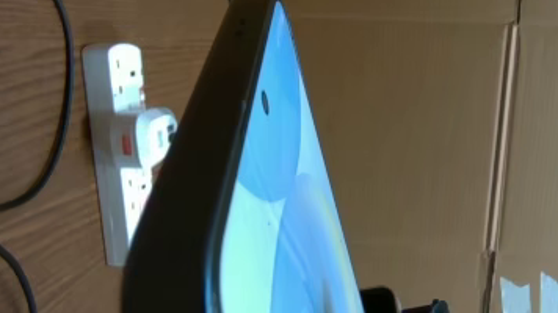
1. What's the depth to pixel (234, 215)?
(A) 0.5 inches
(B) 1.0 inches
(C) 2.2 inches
(C) 2.2 inches
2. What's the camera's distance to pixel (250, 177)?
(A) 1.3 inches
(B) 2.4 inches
(B) 2.4 inches
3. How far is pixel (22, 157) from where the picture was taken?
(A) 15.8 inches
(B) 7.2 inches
(A) 15.8 inches
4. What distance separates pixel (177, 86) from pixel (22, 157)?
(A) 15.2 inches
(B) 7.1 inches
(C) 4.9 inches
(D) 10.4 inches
(D) 10.4 inches
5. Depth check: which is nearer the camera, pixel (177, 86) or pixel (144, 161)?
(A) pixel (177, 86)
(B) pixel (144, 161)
(B) pixel (144, 161)
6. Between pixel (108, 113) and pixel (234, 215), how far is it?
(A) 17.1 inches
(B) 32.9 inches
(A) 17.1 inches
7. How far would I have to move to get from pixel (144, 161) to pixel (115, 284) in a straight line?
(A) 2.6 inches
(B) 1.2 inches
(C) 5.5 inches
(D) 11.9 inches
(C) 5.5 inches
